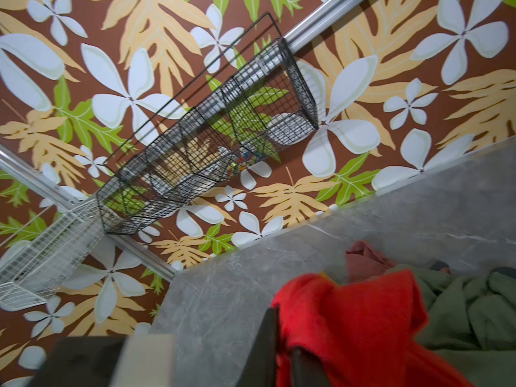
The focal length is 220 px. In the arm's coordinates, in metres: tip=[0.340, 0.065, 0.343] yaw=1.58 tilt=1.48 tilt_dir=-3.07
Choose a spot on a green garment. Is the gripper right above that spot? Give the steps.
Green garment: pixel (506, 329)
Spot straight below the gripper: below the picture
Error right in the picture ≈ 0.121 m
Error up in the picture ≈ 0.068 m
Picture right, in the arm's axes = (cos(yaw), sin(yaw)) = (cos(1.58), sin(1.58)) = (-0.009, 1.000)
Picture up, in the arm's axes = (-sin(yaw), cos(yaw)) = (-1.000, -0.009)
Move = error right × picture right + error up × picture up = 0.121 × (-0.009, 1.000) + 0.068 × (-1.000, -0.009) = (-0.069, 0.120) m
Goal = tip + move = (0.340, 0.065) + (-0.069, 0.120) = (0.271, 0.185) m
Distance to move = √((-0.069)² + 0.120²) = 0.138 m
Lined up (within 0.02 m)? 0.138 ≥ 0.02, so no
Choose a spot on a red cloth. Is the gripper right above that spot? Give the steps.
Red cloth: pixel (369, 264)
Spot straight below the gripper: below the picture
Error right in the picture ≈ 0.012 m
Error up in the picture ≈ 0.236 m
Picture right, in the arm's axes = (cos(yaw), sin(yaw)) = (cos(1.58), sin(1.58)) = (-0.009, 1.000)
Picture up, in the arm's axes = (-sin(yaw), cos(yaw)) = (-1.000, -0.009)
Move = error right × picture right + error up × picture up = 0.012 × (-0.009, 1.000) + 0.236 × (-1.000, -0.009) = (-0.236, 0.010) m
Goal = tip + move = (0.340, 0.065) + (-0.236, 0.010) = (0.104, 0.075) m
Distance to move = √((-0.236)² + 0.010²) = 0.236 m
Lined up (within 0.02 m)? 0.236 ≥ 0.02, so no
